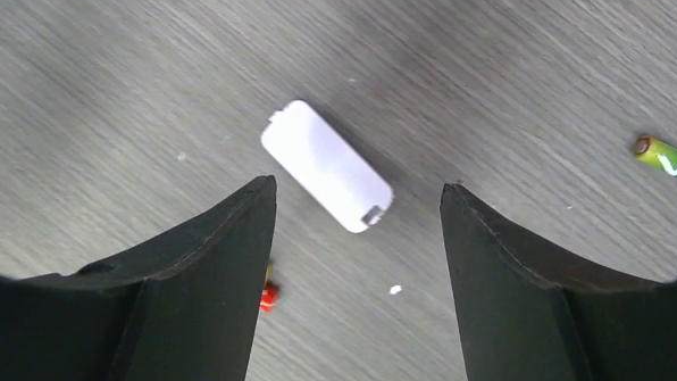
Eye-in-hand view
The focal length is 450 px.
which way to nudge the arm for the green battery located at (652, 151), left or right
right
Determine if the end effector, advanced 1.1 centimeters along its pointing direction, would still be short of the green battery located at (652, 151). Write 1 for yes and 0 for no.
1
